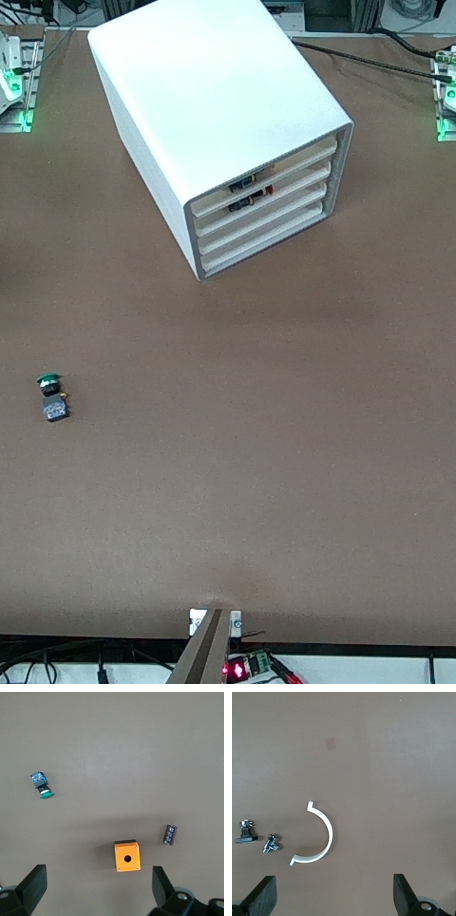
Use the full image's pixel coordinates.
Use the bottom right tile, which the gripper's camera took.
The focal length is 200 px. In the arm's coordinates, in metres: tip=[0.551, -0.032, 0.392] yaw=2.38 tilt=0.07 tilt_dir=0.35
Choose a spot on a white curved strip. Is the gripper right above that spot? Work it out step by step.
White curved strip: at (330, 834)
Where the gripper would land: (349, 805)
Gap right in the image ≈ -0.053 m
Gap up in the image ≈ -0.078 m
Image right, in the arm's axes = (cos(yaw), sin(yaw)) = (cos(2.38), sin(2.38)) = (-0.724, 0.690)
Image up, in the arm's axes = (-sin(yaw), cos(yaw)) = (-0.690, -0.724)
Move = gap right * image right + gap up * image up = -0.053 * (-0.724, 0.690) + (-0.078) * (-0.690, -0.724) = (0.092, 0.020) m
Goal = tip + move = (0.551, -0.032) + (0.092, 0.020) = (0.643, -0.012) m
Length of the move = sqrt(0.092^2 + 0.020^2) = 0.094 m
Lined up (within 0.02 m)? 0.094 >= 0.02, so no
